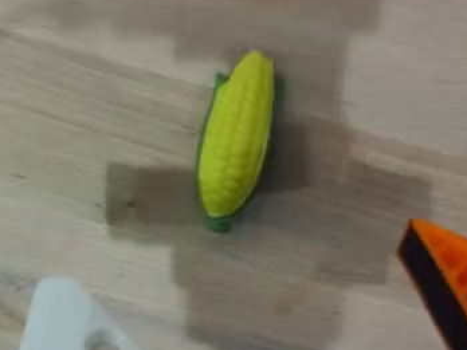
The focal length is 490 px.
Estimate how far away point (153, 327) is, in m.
0.304
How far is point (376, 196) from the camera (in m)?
0.278
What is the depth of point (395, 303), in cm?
29.3
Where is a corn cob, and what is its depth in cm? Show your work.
Position in the image: (236, 133)
Edges: (213, 231), (256, 49)
Size in the image = √((256 - 213)² + (231 - 49)²) = 187 px
Physical size ≈ 9.5 cm
Distance from the camera = focal length × physical size / size in the image = 490 × 9.5 / 187 = 24.9 cm
